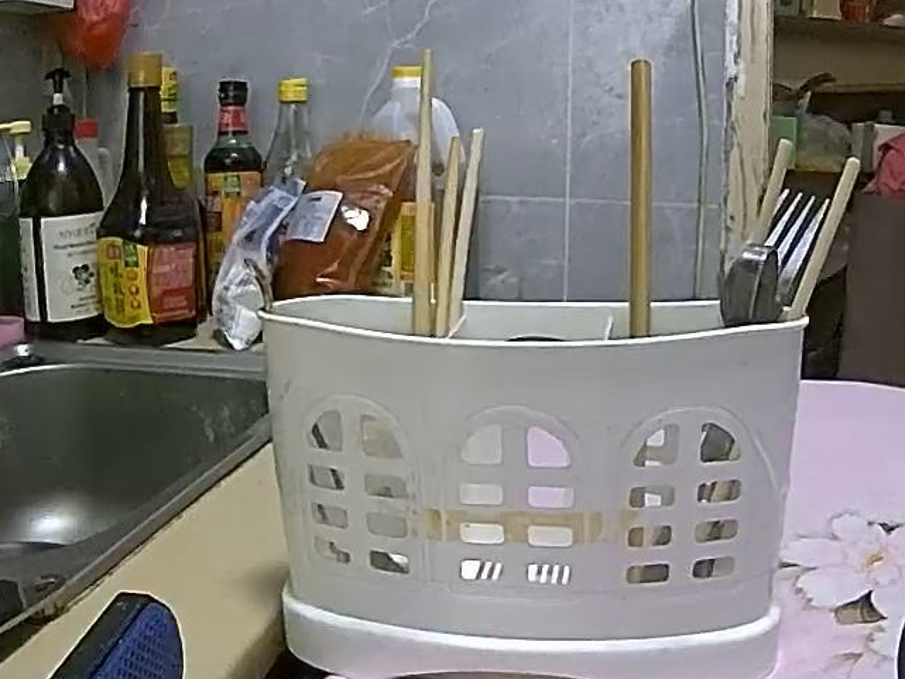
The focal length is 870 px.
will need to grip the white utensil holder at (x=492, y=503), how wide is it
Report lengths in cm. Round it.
Approx. 17 cm
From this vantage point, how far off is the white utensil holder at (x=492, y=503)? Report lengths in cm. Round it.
Approx. 27 cm
